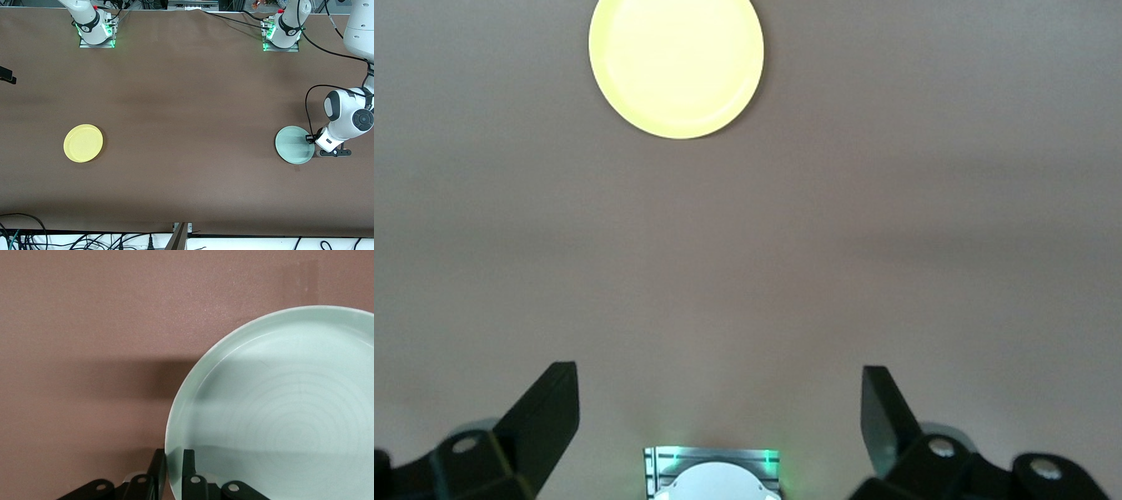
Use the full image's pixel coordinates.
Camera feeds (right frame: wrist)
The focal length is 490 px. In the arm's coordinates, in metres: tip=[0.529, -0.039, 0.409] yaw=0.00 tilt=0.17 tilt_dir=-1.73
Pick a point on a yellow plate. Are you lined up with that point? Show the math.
Yellow plate: at (677, 48)
Going straight down, the gripper lands at: (753, 153)
Gap right in the picture ≈ -0.081 m
Gap up in the picture ≈ 0.116 m
Picture right, in the arm's axes = (cos(yaw), sin(yaw)) = (cos(0.00), sin(0.00)) = (1.000, 0.000)
Picture up, in the arm's axes = (-sin(yaw), cos(yaw)) = (0.000, 1.000)
Move = gap right · picture right + gap up · picture up = -0.081 · (1.000, 0.000) + 0.116 · (0.000, 1.000) = (-0.081, 0.116) m
New position = tip + move = (0.529, -0.039) + (-0.081, 0.116) = (0.448, 0.077) m
Length of the move = √((-0.081)² + 0.116²) = 0.141 m
Lined up (within 0.02 m)? 0.141 ≥ 0.02, so no
